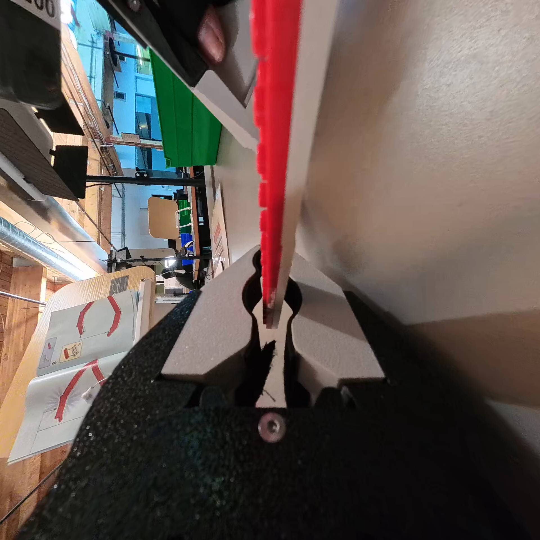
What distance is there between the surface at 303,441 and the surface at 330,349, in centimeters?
2.9
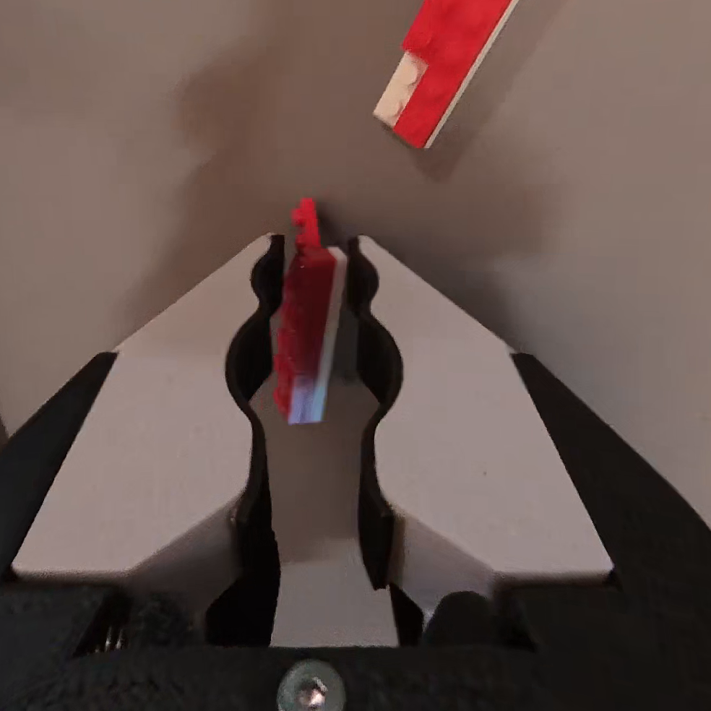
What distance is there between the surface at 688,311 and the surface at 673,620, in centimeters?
7.6
